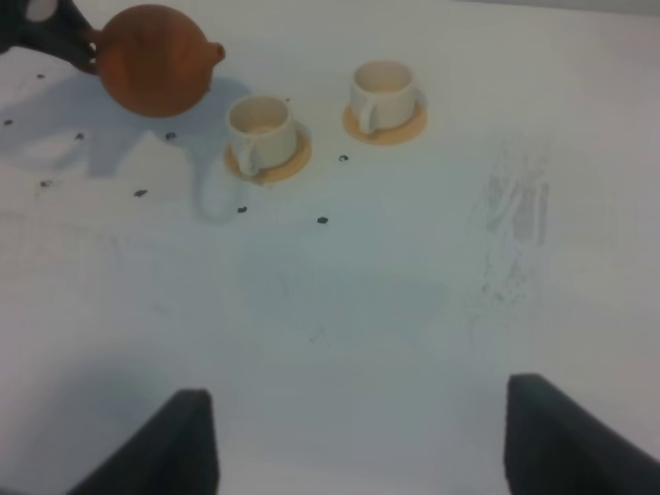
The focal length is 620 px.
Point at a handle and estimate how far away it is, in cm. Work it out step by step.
Position in the image: (245, 164)
Edge pixels: (246, 145), (248, 177)
Apparent size = √((248 − 246)² + (177 − 145)²) = 32 px
Physical size ≈ 2.7 cm
Distance from the camera = focal length × physical size ÷ apparent size = 620 × 2.7 ÷ 32 = 52.3 cm
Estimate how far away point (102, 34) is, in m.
0.478
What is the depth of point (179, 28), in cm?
47.9
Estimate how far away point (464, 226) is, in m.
0.467
